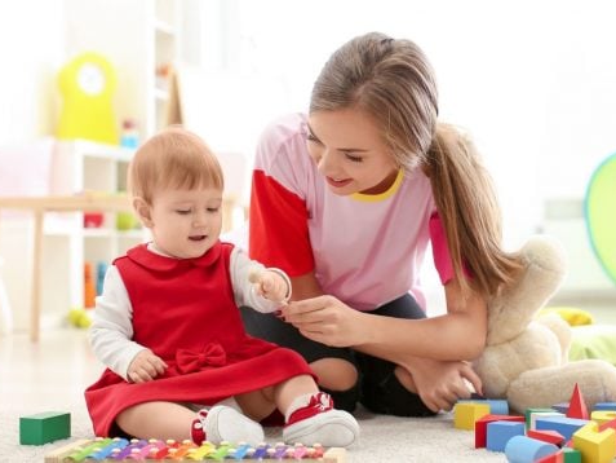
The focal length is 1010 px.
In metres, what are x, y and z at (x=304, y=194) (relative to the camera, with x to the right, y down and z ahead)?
(-0.01, -0.06, 1.53)

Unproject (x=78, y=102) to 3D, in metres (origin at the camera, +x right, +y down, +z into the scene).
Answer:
(-1.00, -0.56, 4.38)

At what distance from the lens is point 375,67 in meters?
1.31

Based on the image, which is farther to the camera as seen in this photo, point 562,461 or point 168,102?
point 168,102

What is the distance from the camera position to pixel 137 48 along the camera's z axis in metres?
4.55

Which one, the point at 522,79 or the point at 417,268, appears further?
the point at 522,79

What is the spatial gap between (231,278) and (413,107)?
347mm

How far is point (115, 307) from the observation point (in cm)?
135

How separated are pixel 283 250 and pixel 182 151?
256 mm

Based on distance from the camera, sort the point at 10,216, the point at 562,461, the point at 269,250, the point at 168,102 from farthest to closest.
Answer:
the point at 10,216 > the point at 168,102 > the point at 269,250 > the point at 562,461

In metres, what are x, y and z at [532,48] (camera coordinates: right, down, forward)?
(0.98, -0.80, 4.37)

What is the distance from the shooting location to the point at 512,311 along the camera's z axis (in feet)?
4.98

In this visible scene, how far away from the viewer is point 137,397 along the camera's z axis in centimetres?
125

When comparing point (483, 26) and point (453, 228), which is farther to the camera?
point (483, 26)

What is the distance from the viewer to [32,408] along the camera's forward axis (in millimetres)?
1726

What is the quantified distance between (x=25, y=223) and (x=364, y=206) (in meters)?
2.45

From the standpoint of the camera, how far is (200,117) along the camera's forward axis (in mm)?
3399

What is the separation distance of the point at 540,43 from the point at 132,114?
1844mm

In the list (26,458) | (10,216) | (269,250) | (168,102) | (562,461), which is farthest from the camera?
(10,216)

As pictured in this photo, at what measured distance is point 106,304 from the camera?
4.43 ft

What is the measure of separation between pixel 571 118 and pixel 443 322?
3137mm

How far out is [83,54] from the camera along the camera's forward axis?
438 cm

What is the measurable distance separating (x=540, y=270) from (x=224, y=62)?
3.56m
